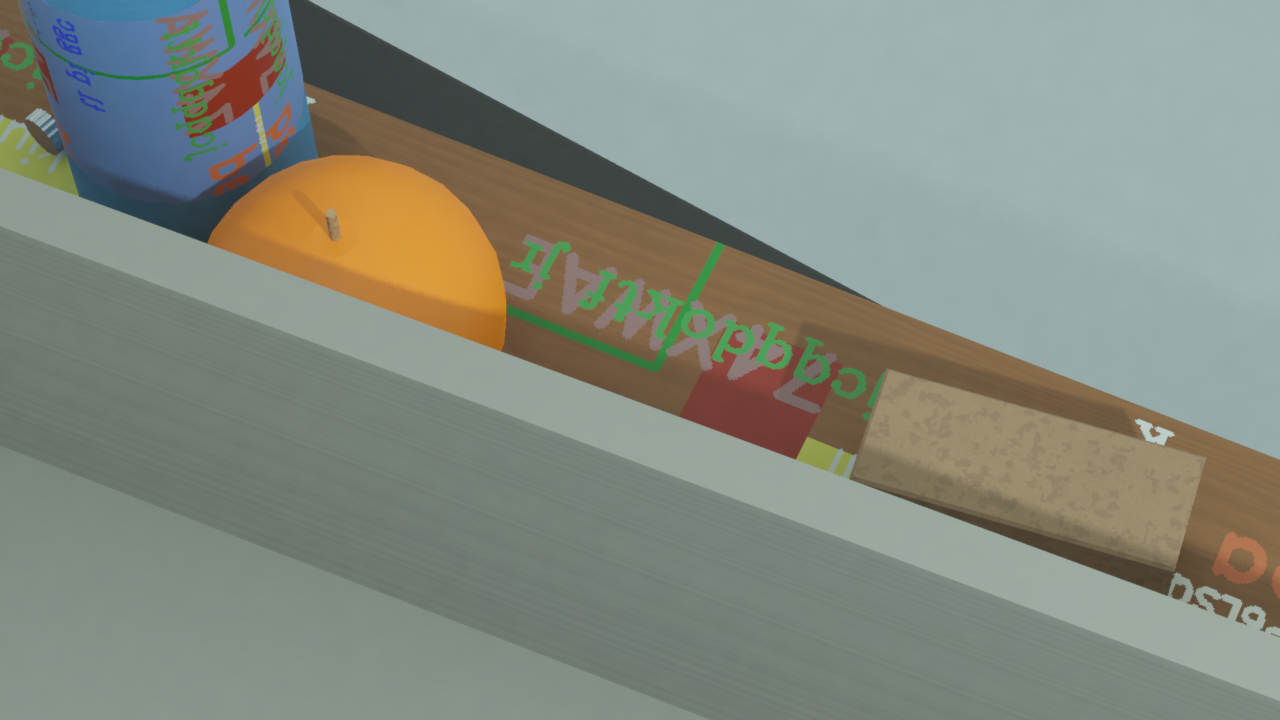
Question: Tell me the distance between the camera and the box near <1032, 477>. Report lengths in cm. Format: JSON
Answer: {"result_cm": 76.2}

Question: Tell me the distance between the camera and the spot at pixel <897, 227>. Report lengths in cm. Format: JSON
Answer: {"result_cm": 186.1}

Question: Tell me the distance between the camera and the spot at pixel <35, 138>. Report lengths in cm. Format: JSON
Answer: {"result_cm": 85.8}

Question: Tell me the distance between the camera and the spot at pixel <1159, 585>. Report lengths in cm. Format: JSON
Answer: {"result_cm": 75.8}

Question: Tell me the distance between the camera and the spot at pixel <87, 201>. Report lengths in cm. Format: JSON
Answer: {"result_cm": 70.9}

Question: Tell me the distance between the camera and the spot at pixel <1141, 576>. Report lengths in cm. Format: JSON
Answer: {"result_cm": 75.7}

